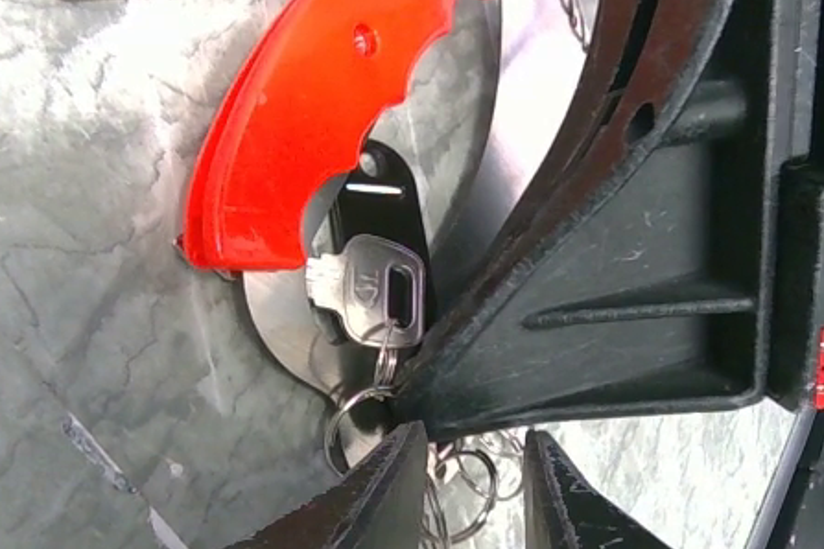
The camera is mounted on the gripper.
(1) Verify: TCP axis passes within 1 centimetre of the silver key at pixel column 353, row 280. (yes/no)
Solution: no
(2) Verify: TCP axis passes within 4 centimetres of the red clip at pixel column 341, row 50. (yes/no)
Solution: no
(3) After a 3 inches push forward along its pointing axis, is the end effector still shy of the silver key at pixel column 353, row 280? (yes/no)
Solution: no
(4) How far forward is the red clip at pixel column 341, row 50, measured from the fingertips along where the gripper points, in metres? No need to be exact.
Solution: 0.06 metres
